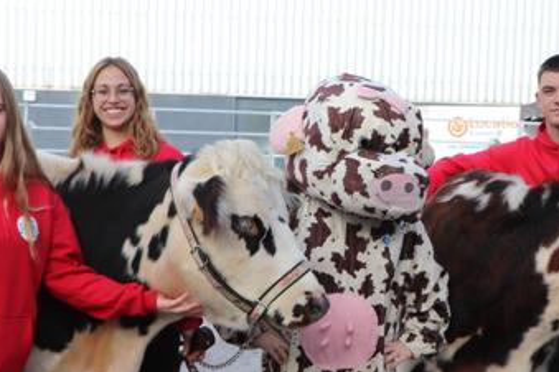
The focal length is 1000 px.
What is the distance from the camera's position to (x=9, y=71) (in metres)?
18.6

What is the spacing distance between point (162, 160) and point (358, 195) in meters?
0.82

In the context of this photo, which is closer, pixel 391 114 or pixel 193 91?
pixel 391 114

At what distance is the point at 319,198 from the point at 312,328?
438 millimetres

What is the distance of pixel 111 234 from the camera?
133 inches

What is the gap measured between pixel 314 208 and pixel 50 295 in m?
0.92

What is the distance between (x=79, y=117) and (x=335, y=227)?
4.45 feet

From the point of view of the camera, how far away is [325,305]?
306 cm

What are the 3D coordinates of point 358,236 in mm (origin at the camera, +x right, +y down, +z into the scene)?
(270, 172, 3417)

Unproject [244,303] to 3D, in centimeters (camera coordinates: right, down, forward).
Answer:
(-11, 37, 313)

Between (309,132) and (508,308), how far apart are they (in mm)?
1039

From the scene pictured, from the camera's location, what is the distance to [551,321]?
3638 mm

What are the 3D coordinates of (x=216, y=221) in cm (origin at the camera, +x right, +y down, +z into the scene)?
(-19, 11, 309)

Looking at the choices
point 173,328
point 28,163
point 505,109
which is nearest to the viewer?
point 28,163

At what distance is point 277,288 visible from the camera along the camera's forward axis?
3.07 metres

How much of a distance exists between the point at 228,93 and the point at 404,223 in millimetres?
15706

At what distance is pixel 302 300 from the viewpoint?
9.96 feet

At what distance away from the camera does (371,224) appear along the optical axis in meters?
3.41

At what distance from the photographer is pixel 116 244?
3.35 meters

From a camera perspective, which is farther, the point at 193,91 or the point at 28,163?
the point at 193,91

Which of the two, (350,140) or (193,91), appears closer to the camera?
(350,140)

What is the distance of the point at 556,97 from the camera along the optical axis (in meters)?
3.93

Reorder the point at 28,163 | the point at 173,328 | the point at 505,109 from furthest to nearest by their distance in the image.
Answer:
1. the point at 505,109
2. the point at 173,328
3. the point at 28,163
